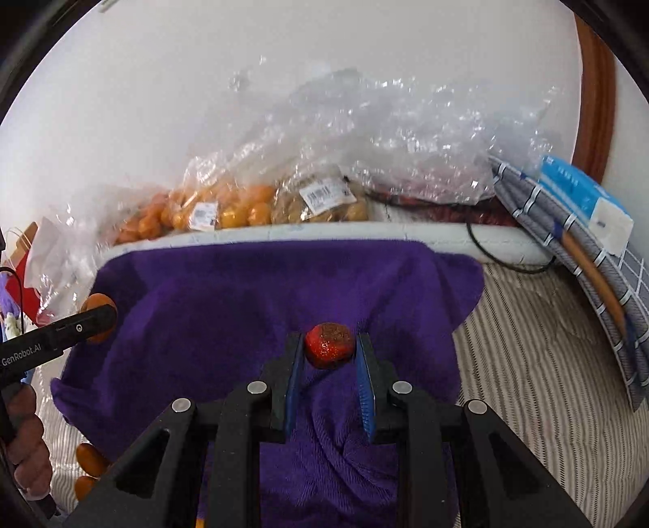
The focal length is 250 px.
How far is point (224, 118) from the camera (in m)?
0.281
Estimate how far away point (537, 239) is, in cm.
17.5
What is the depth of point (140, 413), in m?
0.135
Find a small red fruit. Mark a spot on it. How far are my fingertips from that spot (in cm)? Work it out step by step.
Where the fingertips would meet: at (331, 345), depth ≈ 12.9 cm
Small red fruit: at (329, 345), depth ≈ 10.7 cm
Ahead = object depth - fingertip depth = 10.7 - 12.9 = -2.2 cm
Right of the fingertips ≈ -0.1 cm
Down from the fingertips ≈ -0.6 cm
Total distance = √(ahead² + right² + down²) = √((-2.2)² + (-0.1)² + (-0.6)²) = 2.3 cm
